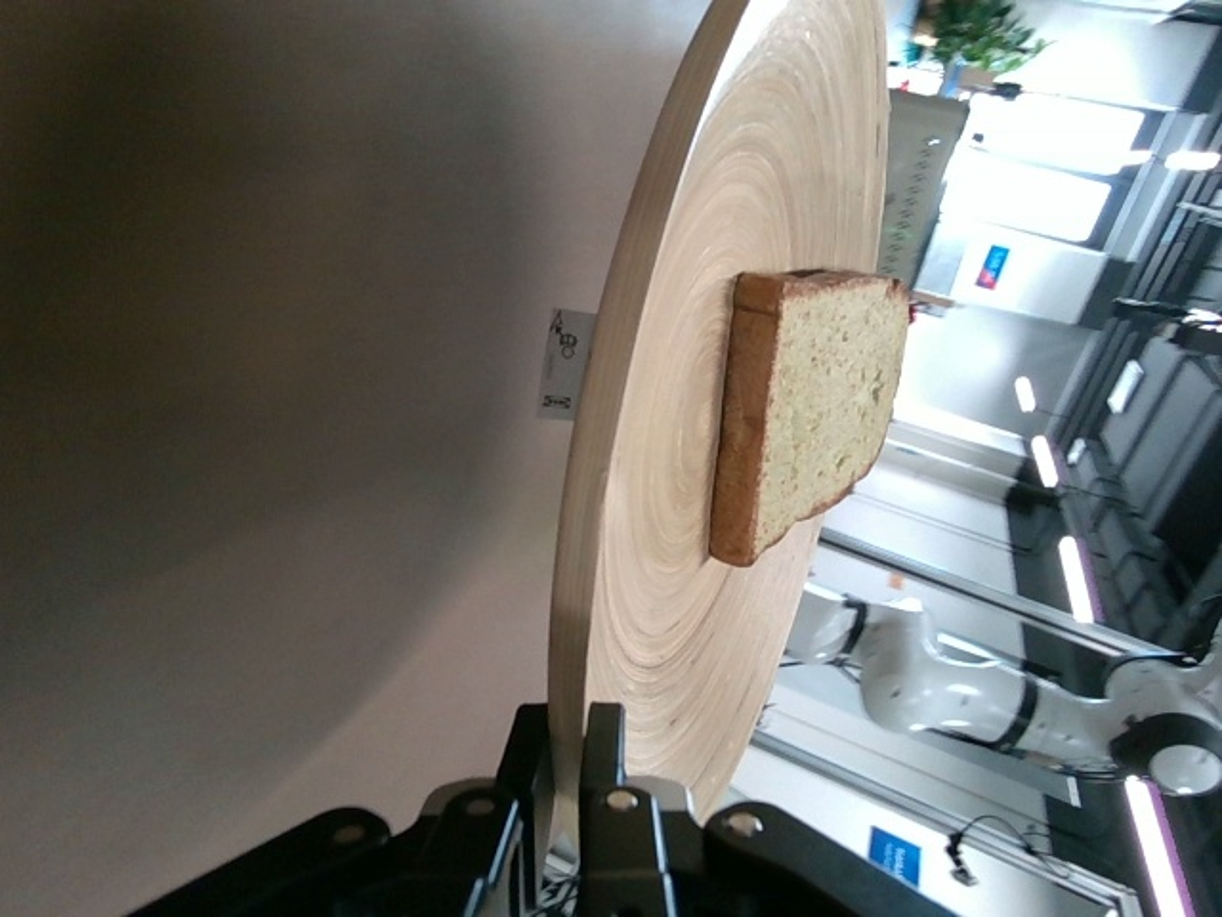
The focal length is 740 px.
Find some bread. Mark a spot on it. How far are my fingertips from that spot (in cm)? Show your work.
Where the fingertips would meet: pixel (570, 746), depth ≈ 16.4 cm
Bread: pixel (816, 335), depth ≈ 24.8 cm
Ahead = object depth - fingertip depth = 24.8 - 16.4 = 8.4 cm
Right of the fingertips ≈ 7.7 cm
Down from the fingertips ≈ -10.6 cm
Straight-line distance = √(ahead² + right² + down²) = √(8.4² + 7.7² + (-10.6)²) = 15.6 cm
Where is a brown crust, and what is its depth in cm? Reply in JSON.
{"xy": [760, 295], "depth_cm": 23.0}
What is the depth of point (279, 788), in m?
0.306
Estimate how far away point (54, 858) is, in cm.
21.1
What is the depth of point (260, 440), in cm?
23.3
